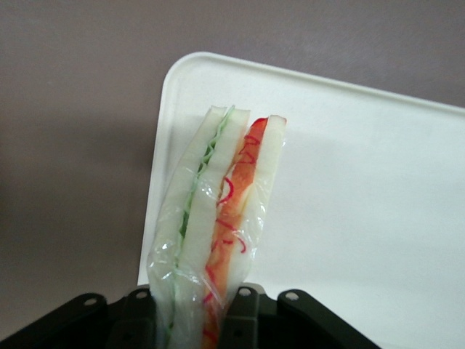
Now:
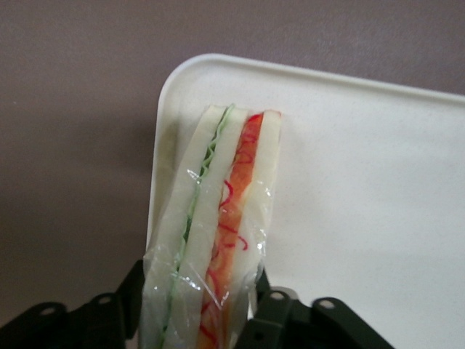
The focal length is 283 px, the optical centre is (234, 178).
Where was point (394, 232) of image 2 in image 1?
[335, 192]
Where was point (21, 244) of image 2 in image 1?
[46, 197]
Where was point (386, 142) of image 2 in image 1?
[328, 124]
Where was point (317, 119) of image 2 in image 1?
[279, 105]
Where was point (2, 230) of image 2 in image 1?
[32, 185]
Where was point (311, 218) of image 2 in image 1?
[274, 180]
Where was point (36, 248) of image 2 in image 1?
[58, 201]
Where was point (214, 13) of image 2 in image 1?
[206, 24]
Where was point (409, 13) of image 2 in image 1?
[343, 33]
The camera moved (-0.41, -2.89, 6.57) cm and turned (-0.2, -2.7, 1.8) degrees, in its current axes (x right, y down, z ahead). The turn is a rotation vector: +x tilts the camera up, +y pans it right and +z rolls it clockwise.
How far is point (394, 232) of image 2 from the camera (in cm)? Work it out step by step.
Same point in image 1: (335, 192)
Lens distortion: small
With the camera's turn undone = (335, 192) rotated by (0.2, 2.7, -1.8) degrees = (351, 188)
Parallax in y = 188 - 232 = -44 px
Pixels from centre = 188 - 178 = 10 px
Depth = (focal length * move down - pixels from centre * move ahead) / parallax = (283 * (-2.89) - 10 * 6.57) / (-44) = (-817.87 - 65.7) / (-44) = -883.57 / (-44) = 20.1 cm
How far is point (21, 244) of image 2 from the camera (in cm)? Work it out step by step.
Same point in image 1: (46, 197)
Lens distortion: small
With the camera's turn undone = (46, 197) rotated by (0.2, 2.7, -1.8) degrees = (65, 201)
Parallax in x = 65 - 21 = 44 px
Pixels from centre = 65 - 234 = -169 px
Depth = (focal length * move right - pixels from centre * move ahead) / parallax = (283 * (-0.41) - (-169) * 6.57) / 44 = (-116.03 - (-1110.33)) / 44 = 994.3 / 44 = 22.6 cm
